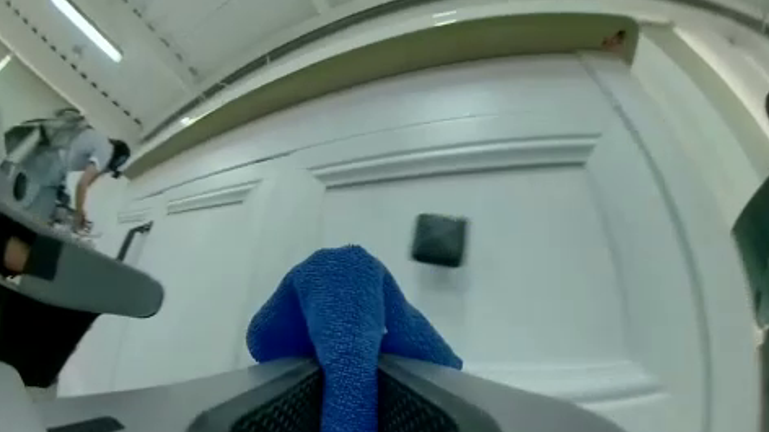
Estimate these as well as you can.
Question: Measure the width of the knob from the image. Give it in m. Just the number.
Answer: 0.029

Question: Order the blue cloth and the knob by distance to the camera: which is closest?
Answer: blue cloth

